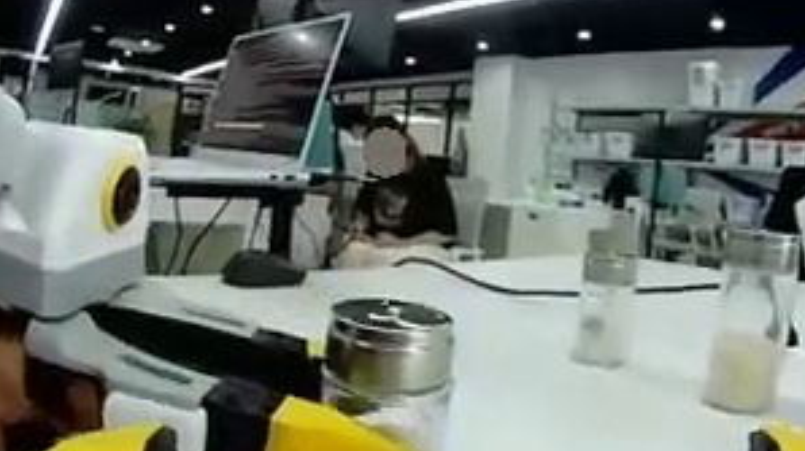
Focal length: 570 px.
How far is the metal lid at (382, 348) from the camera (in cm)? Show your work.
Actual span ~ 4.0 cm
Edge pixels: (328, 348), (452, 348)
Apparent span = 452 - 328 = 124 px
Depth = focal length * actual span / apparent span = 570 * 4.0 / 124 = 18.4 cm
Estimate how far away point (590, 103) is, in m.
5.789
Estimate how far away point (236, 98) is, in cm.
92.7
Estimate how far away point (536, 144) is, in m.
5.968
